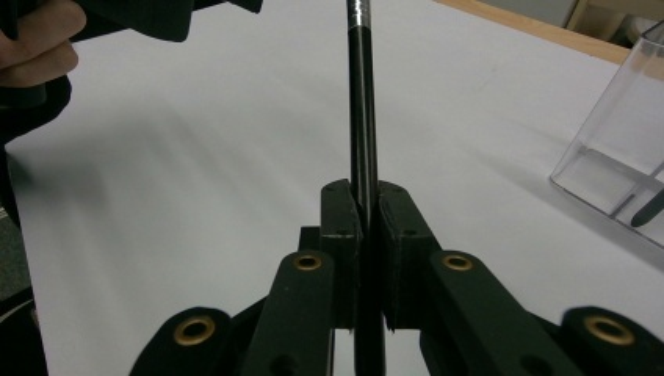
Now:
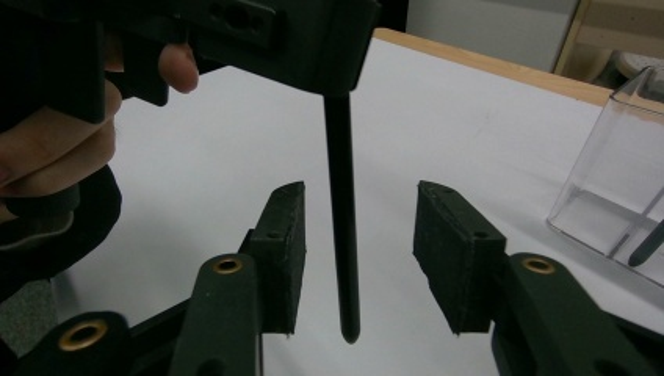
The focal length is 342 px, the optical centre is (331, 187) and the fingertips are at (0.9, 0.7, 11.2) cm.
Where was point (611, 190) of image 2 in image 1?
[619, 150]
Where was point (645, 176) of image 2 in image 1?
[656, 136]
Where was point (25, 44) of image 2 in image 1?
out of view
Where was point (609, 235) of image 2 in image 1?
[614, 195]
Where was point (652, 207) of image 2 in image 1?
[661, 169]
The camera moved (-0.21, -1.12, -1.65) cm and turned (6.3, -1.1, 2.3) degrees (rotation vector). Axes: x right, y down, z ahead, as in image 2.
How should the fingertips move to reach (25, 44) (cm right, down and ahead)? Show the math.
In image 1: out of view, so can't triangulate
Depth by eye ~ 10.7 cm
Right of the camera = (x - centre x) * depth / focal length = (25 - 331) * 10.7 / 342 = -9.6 cm
Down from the camera = (y - centre y) * depth / focal length = (44 - 187) * 10.7 / 342 = -4.5 cm
Offset = (right, down, depth) - fingertips = (-9.6, -4.5, 10.7) - (0.9, 0.7, 11.2) = (-10.5, -5.2, -0.5) cm
Would the fingertips close on that exact spot? no
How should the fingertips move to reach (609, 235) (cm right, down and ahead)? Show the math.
In image 1: (614, 195)
Lens distortion: small
With the camera's turn undone = (614, 195) rotated by (-6.3, 1.1, -2.3) degrees = (628, 221)
Disparity in x = 628 - 609 = 19 px
Pixels from centre = 628 - 331 = 297 px
Depth = (focal length * move right - pixels from centre * move ahead) / disparity = (342 * (-0.21) - 297 * (-1.65)) / 19 = (-71.82 - (-490.05)) / 19 = 418.23 / 19 = 22.0 cm
Right of the camera ~ 18.2 cm
Down from the camera ~ 3.1 cm
Offset = (right, down, depth) - fingertips = (18.2, 3.1, 22.0) - (0.9, 0.7, 11.2) = (17.3, 2.4, 10.8) cm
Would the fingertips close on that exact spot? no
